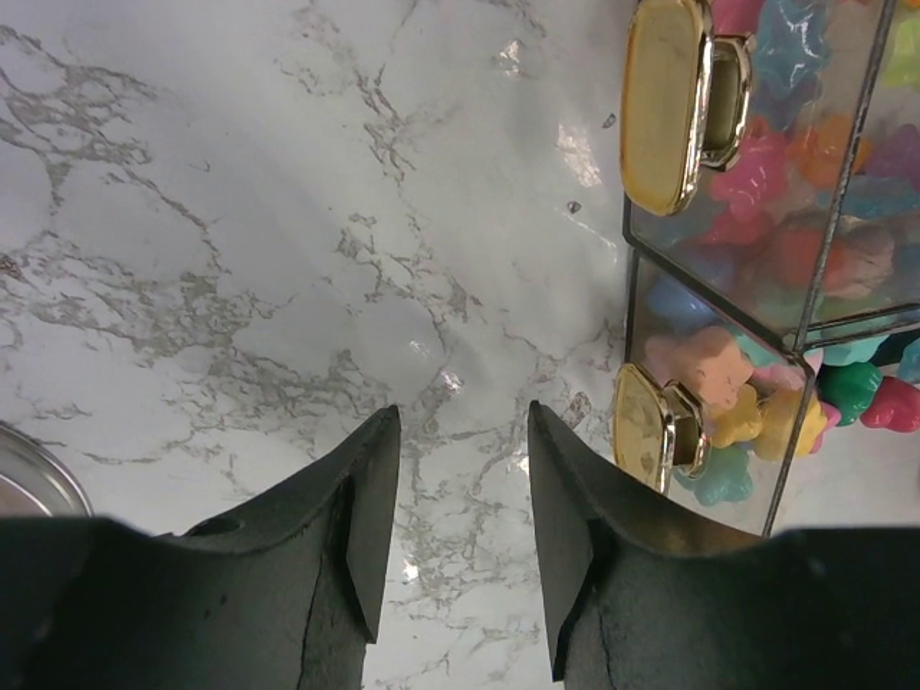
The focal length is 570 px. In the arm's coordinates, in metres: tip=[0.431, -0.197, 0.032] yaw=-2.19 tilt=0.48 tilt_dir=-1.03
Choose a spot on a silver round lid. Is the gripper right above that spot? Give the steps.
Silver round lid: pixel (36, 485)
Where the gripper would land: (449, 382)
Gap right in the image ≈ -0.109 m
Gap up in the image ≈ -0.011 m
Image right, in the arm's axes = (cos(yaw), sin(yaw)) = (cos(-2.19), sin(-2.19)) = (-0.580, -0.814)
Image up, in the arm's axes = (-sin(yaw), cos(yaw)) = (0.814, -0.580)
Move = gap right · image right + gap up · image up = -0.109 · (-0.580, -0.814) + (-0.011) · (0.814, -0.580) = (0.054, 0.095) m
New position = tip + move = (0.431, -0.197) + (0.054, 0.095) = (0.485, -0.102) m
Length of the move = √(0.054² + 0.095²) = 0.109 m
Lined up (within 0.02 m)? 0.109 ≥ 0.02, so no
